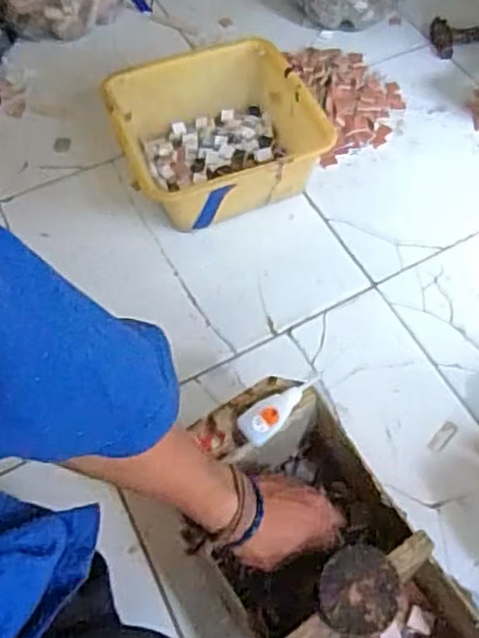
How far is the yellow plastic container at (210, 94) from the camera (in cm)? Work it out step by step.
Edge pixels: (132, 181), (325, 113)
Physical size: about 30.8 cm
Apparent size = sqrt((325 - 132)^2 + (181 - 113)^2) = 205 px
Focal length: about 690 px
Depth = focal length * physical size / apparent size = 690 * 30.8 / 205 = 103.7 cm
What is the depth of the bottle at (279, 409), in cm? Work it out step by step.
Edge pixels: (241, 437), (313, 383)
Physical size: about 8.4 cm
Apparent size = sqrt((313 - 241)^2 + (437 - 383)^2) = 90 px
Depth = focal length * physical size / apparent size = 690 * 8.4 / 90 = 64.4 cm
